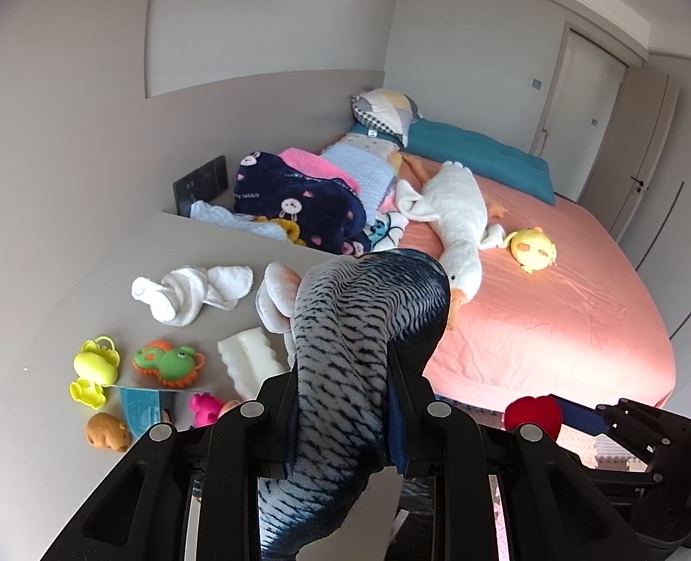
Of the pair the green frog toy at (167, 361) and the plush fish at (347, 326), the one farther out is the green frog toy.
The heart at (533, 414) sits 0.15 m from the camera.
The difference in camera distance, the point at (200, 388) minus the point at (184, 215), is -0.28 m.
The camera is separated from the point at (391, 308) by 0.12 m.
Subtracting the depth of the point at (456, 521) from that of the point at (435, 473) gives 0.02 m.
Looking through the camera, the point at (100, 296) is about 0.31 m away.
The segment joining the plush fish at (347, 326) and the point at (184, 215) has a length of 0.56 m.
